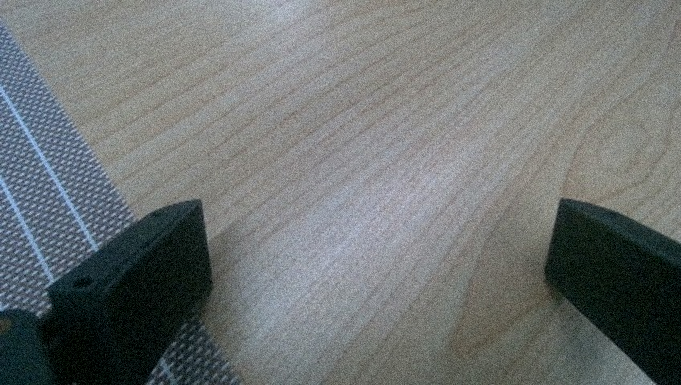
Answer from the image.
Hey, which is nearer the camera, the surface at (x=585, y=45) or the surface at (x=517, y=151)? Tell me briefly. The nearer one is the surface at (x=517, y=151).
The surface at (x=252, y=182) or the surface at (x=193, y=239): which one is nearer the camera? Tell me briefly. Pretty sure it's the surface at (x=193, y=239).
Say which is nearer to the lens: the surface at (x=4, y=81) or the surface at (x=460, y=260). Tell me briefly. The nearer one is the surface at (x=460, y=260).
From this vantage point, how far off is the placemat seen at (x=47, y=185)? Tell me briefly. I'd say 0.107 m.
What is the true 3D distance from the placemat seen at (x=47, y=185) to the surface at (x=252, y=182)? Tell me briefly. approx 0.064 m
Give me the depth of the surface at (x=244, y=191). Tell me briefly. It's about 0.107 m away.
